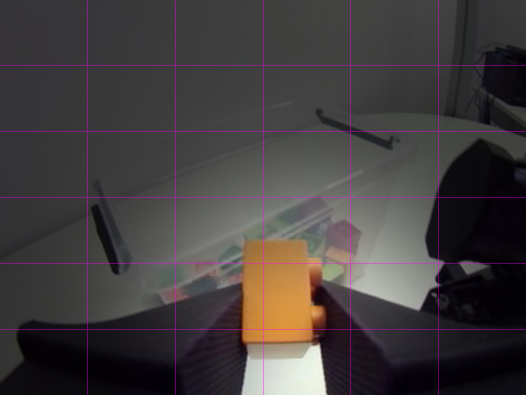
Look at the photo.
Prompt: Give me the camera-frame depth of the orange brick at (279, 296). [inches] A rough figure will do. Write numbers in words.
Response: Four inches

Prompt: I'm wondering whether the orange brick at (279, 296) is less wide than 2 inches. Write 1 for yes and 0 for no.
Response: 1

